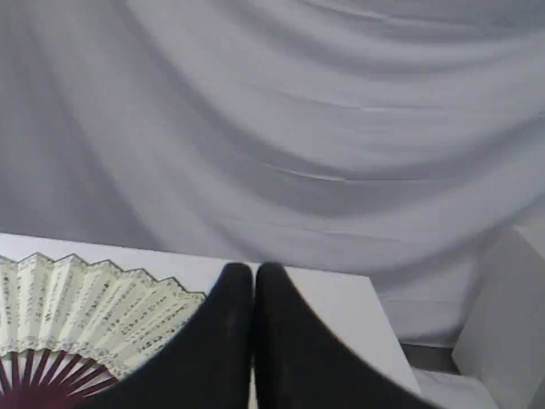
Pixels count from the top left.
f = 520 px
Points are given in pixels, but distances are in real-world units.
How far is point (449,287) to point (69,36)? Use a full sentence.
The distance separating point (449,287) and point (69,36) is roughly 144 cm.

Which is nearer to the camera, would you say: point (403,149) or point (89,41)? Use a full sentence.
The nearer to the camera, of point (403,149) and point (89,41), is point (89,41).

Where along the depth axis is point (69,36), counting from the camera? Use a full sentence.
From the lens, point (69,36) is about 135 cm away.

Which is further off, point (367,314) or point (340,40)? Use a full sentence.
Seen from the camera, of point (367,314) and point (340,40) the further one is point (340,40).

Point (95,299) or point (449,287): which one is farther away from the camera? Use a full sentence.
Between point (449,287) and point (95,299), the one that lies farther from the camera is point (449,287).

